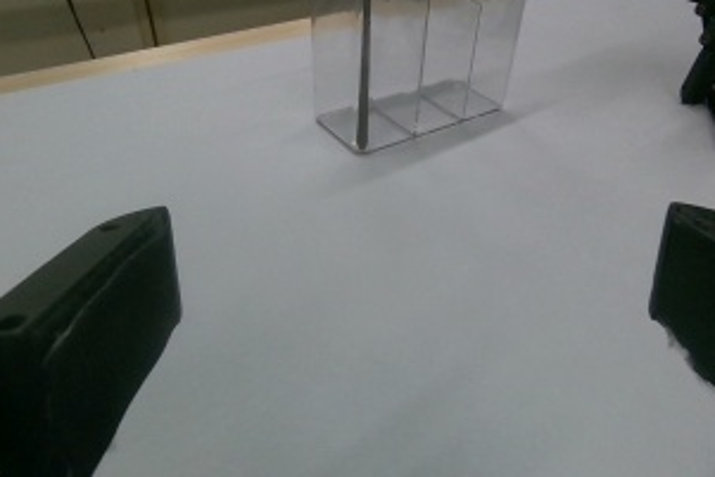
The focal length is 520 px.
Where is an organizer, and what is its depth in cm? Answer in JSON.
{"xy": [445, 8], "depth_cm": 28.7}
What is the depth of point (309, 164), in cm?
30.7
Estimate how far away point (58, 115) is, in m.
0.346
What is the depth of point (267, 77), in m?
0.402
